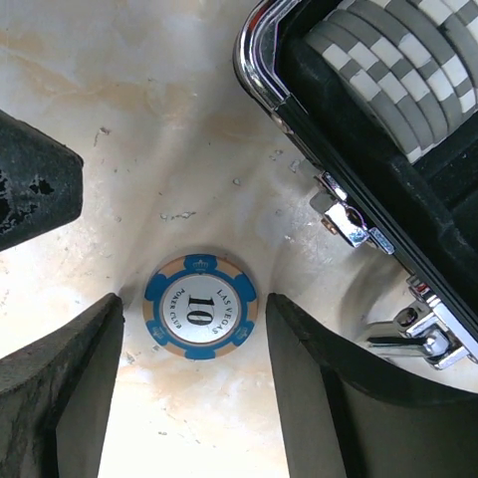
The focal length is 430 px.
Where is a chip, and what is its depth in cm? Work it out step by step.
Pixel: (199, 299)
Opposite edges: (143, 306), (257, 306)
Span in pixels = 257 − 143 = 114 px
Actual span ≈ 4.0 cm
Distance = focal length × actual span / span in pixels = 430 × 4.0 / 114 = 15.1 cm
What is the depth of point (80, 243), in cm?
14.5
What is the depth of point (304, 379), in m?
0.093
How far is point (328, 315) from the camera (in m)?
0.154
